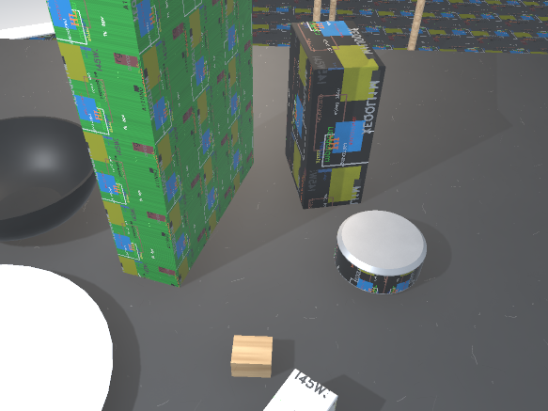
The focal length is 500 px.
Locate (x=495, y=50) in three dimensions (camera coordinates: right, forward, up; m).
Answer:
(1.053, 2.346, 0.735)

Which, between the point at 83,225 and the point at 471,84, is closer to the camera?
the point at 83,225

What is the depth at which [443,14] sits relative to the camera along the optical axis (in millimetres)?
2655

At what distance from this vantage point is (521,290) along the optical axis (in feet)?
1.53

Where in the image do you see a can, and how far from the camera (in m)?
[380, 252], 0.454 m

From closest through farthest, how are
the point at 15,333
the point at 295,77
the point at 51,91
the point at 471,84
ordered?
the point at 15,333 → the point at 295,77 → the point at 51,91 → the point at 471,84

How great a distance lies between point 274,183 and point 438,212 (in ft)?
0.61

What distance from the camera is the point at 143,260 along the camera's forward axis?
0.45m

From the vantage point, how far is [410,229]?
18.79 inches

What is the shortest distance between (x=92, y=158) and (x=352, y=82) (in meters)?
0.23

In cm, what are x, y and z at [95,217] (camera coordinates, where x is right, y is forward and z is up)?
(-18.6, 53.1, -1.3)

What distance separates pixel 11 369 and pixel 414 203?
41.7 cm

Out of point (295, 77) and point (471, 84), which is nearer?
point (295, 77)

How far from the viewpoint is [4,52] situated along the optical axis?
804 millimetres

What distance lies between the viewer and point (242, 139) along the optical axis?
542 mm

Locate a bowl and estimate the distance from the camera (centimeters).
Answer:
(7, 178), 55.9 centimeters

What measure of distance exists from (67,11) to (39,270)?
238 millimetres

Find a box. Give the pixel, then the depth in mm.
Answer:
[157, 80], 341 mm

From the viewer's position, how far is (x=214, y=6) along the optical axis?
1.316 feet

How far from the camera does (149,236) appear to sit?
428mm
